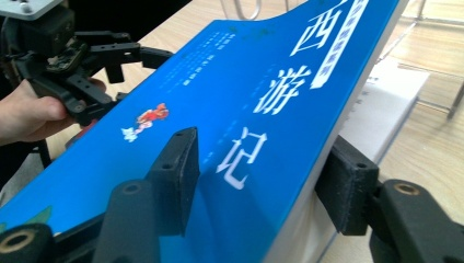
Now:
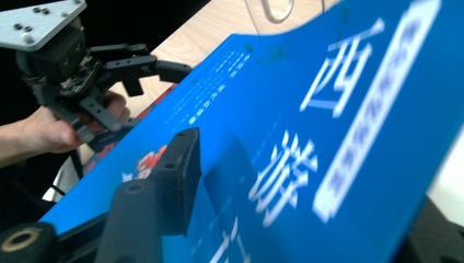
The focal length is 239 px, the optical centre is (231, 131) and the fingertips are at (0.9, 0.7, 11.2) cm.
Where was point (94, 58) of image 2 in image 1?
[80, 41]
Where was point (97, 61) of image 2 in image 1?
[83, 44]
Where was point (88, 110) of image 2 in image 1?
[76, 85]
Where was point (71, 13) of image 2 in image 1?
out of view
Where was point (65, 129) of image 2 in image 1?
[53, 103]
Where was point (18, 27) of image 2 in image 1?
[12, 0]
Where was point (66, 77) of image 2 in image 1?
[54, 53]
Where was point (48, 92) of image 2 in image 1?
[34, 68]
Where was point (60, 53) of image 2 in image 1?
[52, 27]
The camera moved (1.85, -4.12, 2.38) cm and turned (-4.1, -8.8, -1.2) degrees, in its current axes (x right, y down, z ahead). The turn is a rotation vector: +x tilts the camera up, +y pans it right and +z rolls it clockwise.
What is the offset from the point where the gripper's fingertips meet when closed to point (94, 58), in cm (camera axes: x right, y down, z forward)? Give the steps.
Match in image 1: (80, 41)
Lens distortion: small
Corrected for the turn = (80, 41) rotated by (4.1, 8.8, 1.2) degrees = (126, 26)
Parallax in x = 126 - 94 = 32 px
Pixels from centre = 126 - 231 = -105 px
Depth = (focal length * move right - pixels from centre * move ahead) / parallax = (239 * 1.85 - (-105) * 2.38) / 32 = (442.15 - (-249.9)) / 32 = 692.05 / 32 = 21.6 cm
Right of the camera = (x - centre x) * depth / focal length = (94 - 231) * 21.6 / 239 = -12.4 cm
Down from the camera = (y - centre y) * depth / focal length = (58 - 131) * 21.6 / 239 = -6.6 cm
Offset = (right, down, depth) - fingertips = (-12.4, -6.6, 21.6) - (0.9, 0.7, 11.2) = (-13.3, -7.3, 10.4) cm
Between the fingers? no
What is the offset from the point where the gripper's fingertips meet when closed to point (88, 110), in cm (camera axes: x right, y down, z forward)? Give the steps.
Match in image 1: (76, 85)
Lens distortion: small
Corrected for the turn = (76, 85) rotated by (4.1, 8.8, 1.2) degrees = (123, 69)
Parallax in y = 69 - 110 = -41 px
Pixels from centre = 69 - 131 = -62 px
Depth = (focal length * move down - pixels from centre * move ahead) / parallax = (239 * (-4.12) - (-62) * 2.38) / (-41) = (-984.68 - (-147.56)) / (-41) = -837.12 / (-41) = 20.4 cm
Right of the camera ~ -12.4 cm
Down from the camera ~ -1.8 cm
Offset = (right, down, depth) - fingertips = (-12.4, -1.8, 20.4) - (0.9, 0.7, 11.2) = (-13.3, -2.5, 9.2) cm
Between the fingers? no
